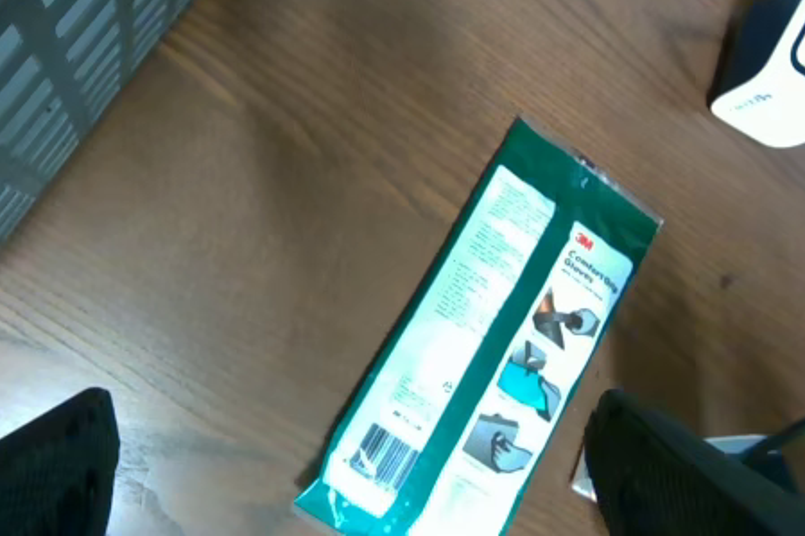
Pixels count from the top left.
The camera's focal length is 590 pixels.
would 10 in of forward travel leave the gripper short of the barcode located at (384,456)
no

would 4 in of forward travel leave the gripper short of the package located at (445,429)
yes

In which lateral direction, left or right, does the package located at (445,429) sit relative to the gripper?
right

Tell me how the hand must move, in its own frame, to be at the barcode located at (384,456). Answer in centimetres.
right by 1.8 cm, down by 22.0 cm, forward by 18.7 cm

